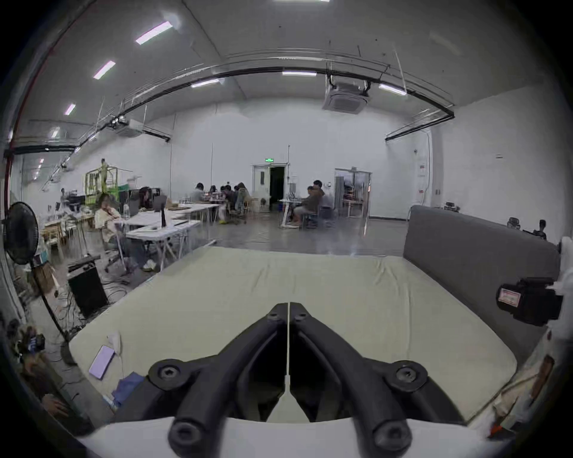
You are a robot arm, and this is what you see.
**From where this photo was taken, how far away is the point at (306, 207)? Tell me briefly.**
I'd say 4.32 m.

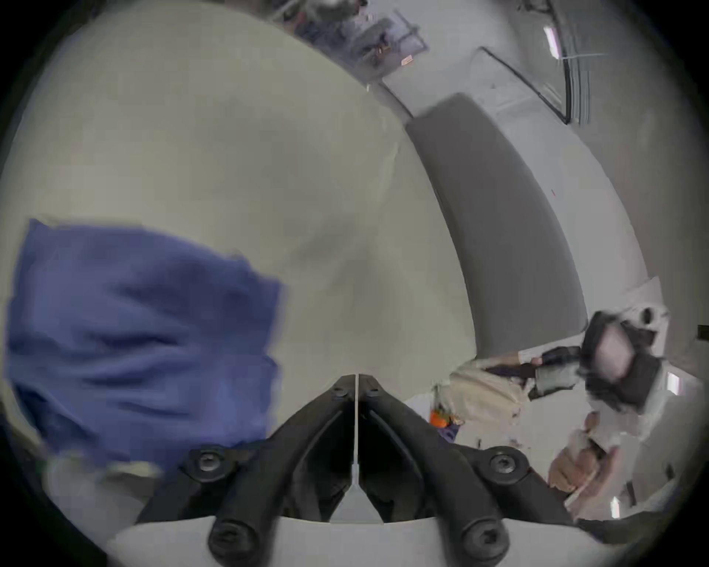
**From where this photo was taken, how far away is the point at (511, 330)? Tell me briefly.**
I'd say 0.68 m.

